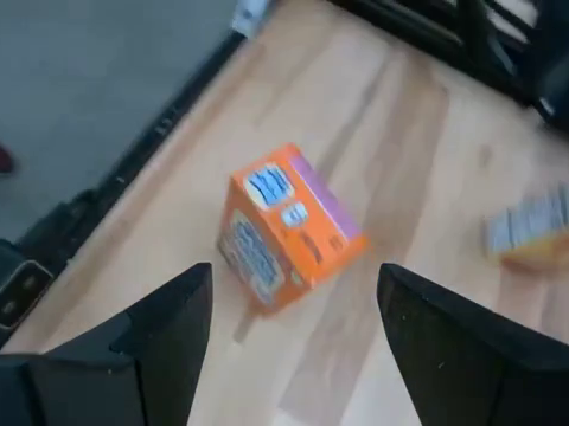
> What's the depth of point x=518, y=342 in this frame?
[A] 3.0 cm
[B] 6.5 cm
B
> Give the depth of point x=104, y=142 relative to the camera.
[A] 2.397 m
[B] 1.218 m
B
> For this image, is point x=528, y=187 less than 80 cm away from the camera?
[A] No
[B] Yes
B
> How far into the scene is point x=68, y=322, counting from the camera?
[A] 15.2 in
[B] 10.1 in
B
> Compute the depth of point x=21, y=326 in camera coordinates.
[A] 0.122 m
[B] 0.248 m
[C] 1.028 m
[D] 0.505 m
B
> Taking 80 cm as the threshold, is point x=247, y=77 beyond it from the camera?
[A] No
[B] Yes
A
